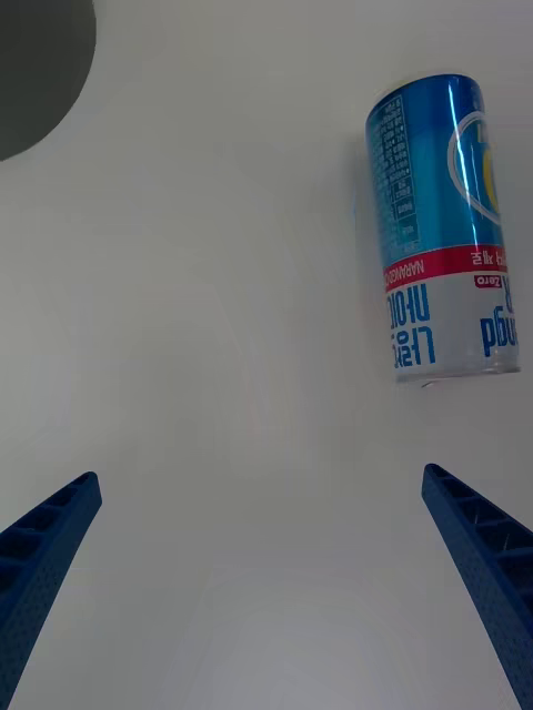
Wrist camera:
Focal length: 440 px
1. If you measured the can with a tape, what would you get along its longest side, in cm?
13 centimeters or so.
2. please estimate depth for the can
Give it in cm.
Its depth is about 18 centimeters.
